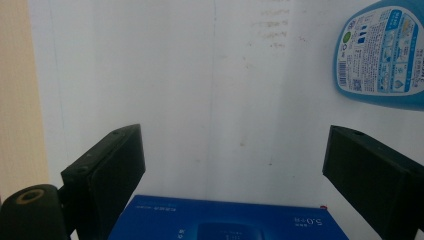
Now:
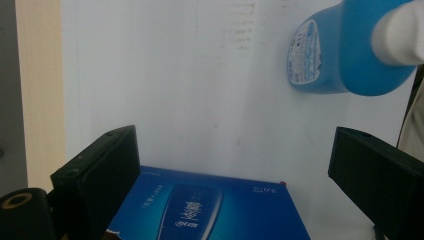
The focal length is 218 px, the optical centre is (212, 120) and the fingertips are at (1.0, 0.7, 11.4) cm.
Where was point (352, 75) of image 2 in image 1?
out of view
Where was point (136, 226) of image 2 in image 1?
out of view
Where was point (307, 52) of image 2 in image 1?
[388, 53]
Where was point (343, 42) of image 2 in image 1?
out of view
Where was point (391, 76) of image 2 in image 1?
out of view
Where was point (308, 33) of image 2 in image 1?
[388, 26]
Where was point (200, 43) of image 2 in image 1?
[221, 40]
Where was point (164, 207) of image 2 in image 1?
out of view
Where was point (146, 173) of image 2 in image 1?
[159, 209]
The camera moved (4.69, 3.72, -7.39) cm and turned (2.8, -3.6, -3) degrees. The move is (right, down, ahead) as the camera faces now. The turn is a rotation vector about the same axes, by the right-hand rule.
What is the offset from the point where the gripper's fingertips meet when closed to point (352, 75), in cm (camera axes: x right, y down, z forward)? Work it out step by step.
Same point in image 1: out of view, so can't triangulate
Depth by eye ≈ 16.2 cm
Right of the camera = (x - centre x) * depth / focal length = (352 - 212) * 16.2 / 218 = 10.4 cm
Down from the camera = (y - centre y) * depth / focal length = (75 - 120) * 16.2 / 218 = -3.3 cm
From the fingertips = (right, down, depth) - fingertips = (10.4, -3.3, 16.2) - (1.0, 0.7, 11.4) = (9.4, -4.0, 4.8) cm
Between the fingers? no
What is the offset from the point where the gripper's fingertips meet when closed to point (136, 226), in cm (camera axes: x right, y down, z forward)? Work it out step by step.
Same point in image 1: out of view, so can't triangulate
Depth by eye ≈ 22.5 cm
Right of the camera ≈ -7.9 cm
Down from the camera ≈ 11.1 cm
From the fingertips = (right, down, depth) - fingertips = (-7.9, 11.1, 22.5) - (1.0, 0.7, 11.4) = (-8.9, 10.4, 11.1) cm
Between the fingers? no
